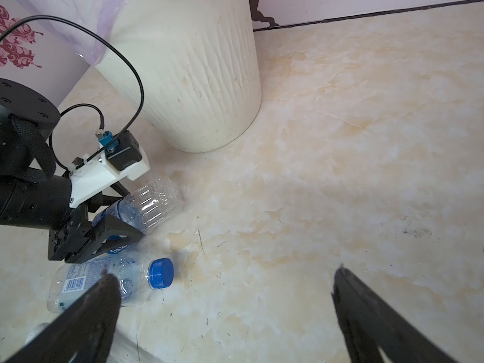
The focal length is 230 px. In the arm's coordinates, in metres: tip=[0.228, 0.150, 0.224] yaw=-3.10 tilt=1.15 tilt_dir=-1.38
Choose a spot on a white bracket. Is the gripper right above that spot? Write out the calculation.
White bracket: at (109, 176)
Where the gripper would land: (285, 319)
Offset right in the image ≈ -0.157 m
Offset up in the image ≈ 0.122 m
Image right, in the arm's axes = (cos(yaw), sin(yaw)) = (cos(-3.10), sin(-3.10)) = (-0.999, -0.042)
Image up, in the arm's axes = (-sin(yaw), cos(yaw)) = (0.042, -0.999)
Move = offset right × image right + offset up × image up = -0.157 × (-0.999, -0.042) + 0.122 × (0.042, -0.999) = (0.162, -0.115) m
New position = tip + move = (0.228, 0.150) + (0.162, -0.115) = (0.390, 0.035) m
Length of the move = √(0.162² + (-0.115)²) = 0.199 m
Lined up (within 0.02 m)? 0.199 ≥ 0.02, so no
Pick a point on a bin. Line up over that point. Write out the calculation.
Bin: at (191, 80)
Where the gripper would land: (285, 319)
Offset right in the image ≈ -0.058 m
Offset up in the image ≈ 0.222 m
Image right, in the arm's axes = (cos(yaw), sin(yaw)) = (cos(-3.10), sin(-3.10)) = (-0.999, -0.042)
Image up, in the arm's axes = (-sin(yaw), cos(yaw)) = (0.042, -0.999)
Move = offset right × image right + offset up × image up = -0.058 × (-0.999, -0.042) + 0.222 × (0.042, -0.999) = (0.067, -0.219) m
New position = tip + move = (0.228, 0.150) + (0.067, -0.219) = (0.295, -0.069) m
Length of the move = √(0.067² + (-0.219)²) = 0.229 m
Lined up to begin with (within 0.02 m)? 0.229 ≥ 0.02, so no
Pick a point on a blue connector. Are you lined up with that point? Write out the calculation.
Blue connector: at (105, 141)
Where the gripper would land: (285, 319)
Offset right in the image ≈ -0.165 m
Offset up in the image ≈ 0.159 m
Image right, in the arm's axes = (cos(yaw), sin(yaw)) = (cos(-3.10), sin(-3.10)) = (-0.999, -0.042)
Image up, in the arm's axes = (-sin(yaw), cos(yaw)) = (0.042, -0.999)
Move = offset right × image right + offset up × image up = -0.165 × (-0.999, -0.042) + 0.159 × (0.042, -0.999) = (0.172, -0.152) m
New position = tip + move = (0.228, 0.150) + (0.172, -0.152) = (0.400, -0.002) m
Length of the move = √(0.172² + (-0.152)²) = 0.230 m
Lined up (within 0.02 m)? 0.230 ≥ 0.02, so no
